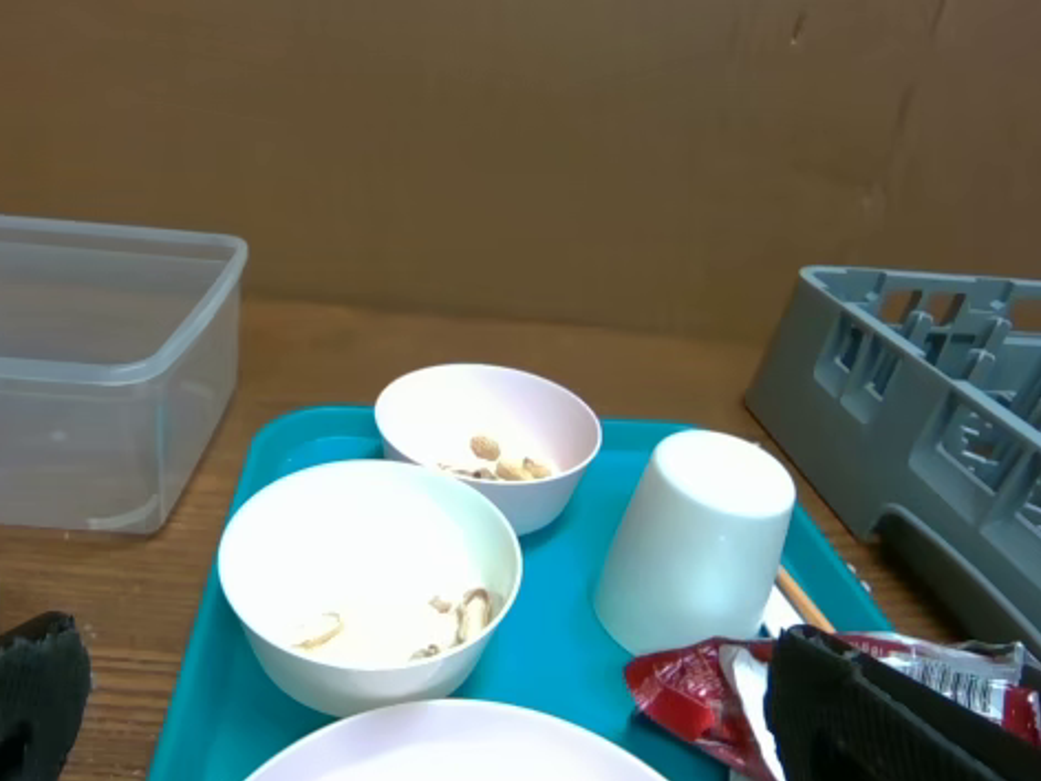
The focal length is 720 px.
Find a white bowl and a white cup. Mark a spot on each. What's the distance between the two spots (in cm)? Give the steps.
White bowl: pixel (362, 528), depth ≈ 32.6 cm
White cup: pixel (700, 539), depth ≈ 27.9 cm
Offset in the image plane ≈ 13.6 cm
Depth offset = 32.6 − 27.9 = 4.7 cm
Straight-line distance = √(offset in the image plane² + depth offset²) = √(13.6² + 4.7²) = 14.4 cm
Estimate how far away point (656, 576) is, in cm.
29.4
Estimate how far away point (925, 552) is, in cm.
35.6
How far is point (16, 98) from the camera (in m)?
0.537
